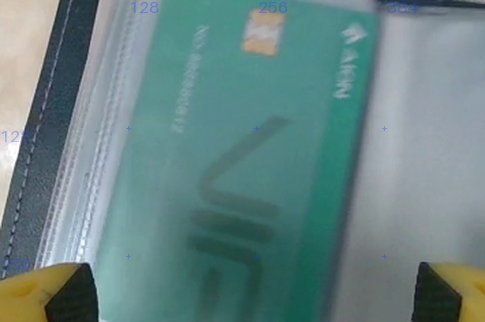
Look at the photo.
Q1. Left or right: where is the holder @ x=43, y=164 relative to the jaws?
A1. Left.

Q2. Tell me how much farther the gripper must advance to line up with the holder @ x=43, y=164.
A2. Approx. 47 mm.

